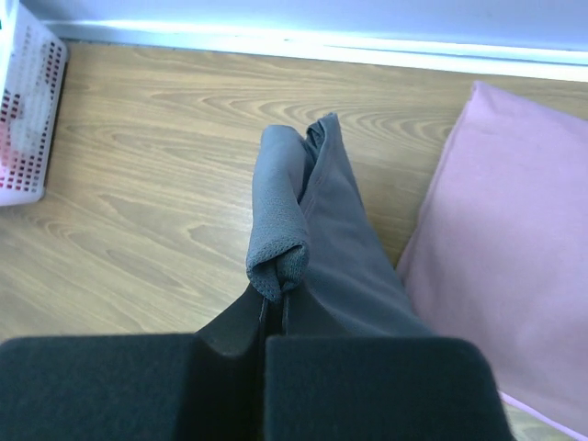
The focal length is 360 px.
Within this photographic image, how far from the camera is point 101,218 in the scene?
1.776 feet

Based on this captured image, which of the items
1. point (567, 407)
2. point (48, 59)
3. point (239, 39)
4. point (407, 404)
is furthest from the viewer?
point (48, 59)

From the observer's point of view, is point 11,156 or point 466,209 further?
point 11,156

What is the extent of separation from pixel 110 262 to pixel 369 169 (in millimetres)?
394

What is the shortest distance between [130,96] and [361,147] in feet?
1.226

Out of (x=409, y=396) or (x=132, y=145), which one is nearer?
(x=409, y=396)

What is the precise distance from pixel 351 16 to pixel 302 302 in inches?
13.95

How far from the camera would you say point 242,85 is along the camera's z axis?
1.490ft

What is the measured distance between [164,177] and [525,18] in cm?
43.4

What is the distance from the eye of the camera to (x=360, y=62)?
0.390 meters

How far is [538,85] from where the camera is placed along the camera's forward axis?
0.316 meters

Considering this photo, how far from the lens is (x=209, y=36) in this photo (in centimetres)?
48.3

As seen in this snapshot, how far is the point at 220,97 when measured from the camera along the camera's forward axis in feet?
1.534

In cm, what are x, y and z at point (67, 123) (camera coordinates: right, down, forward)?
(-38.7, -16.7, 60.2)

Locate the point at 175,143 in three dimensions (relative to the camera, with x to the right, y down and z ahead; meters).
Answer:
(-0.165, -0.107, 0.492)

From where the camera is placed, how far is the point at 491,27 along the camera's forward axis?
0.317m

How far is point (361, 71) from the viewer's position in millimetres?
389

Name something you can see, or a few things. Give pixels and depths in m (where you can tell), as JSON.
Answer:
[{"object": "grey cloth", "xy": [312, 230]}, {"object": "pink folded shirt", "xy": [510, 240], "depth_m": 0.258}]
